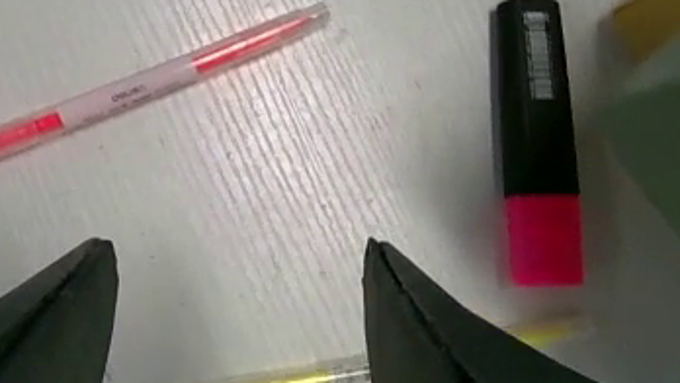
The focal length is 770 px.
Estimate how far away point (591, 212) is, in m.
0.287
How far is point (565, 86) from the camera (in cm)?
27.7
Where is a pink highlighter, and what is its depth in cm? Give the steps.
Position in the image: (536, 114)
Edge pixels: (526, 1), (548, 286)
Apparent size = √((548 - 526)² + (286 - 1)²) = 286 px
Real size ≈ 10.3 cm
Distance = focal length × real size / apparent size = 770 × 10.3 / 286 = 27.7 cm
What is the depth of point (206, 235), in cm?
26.6
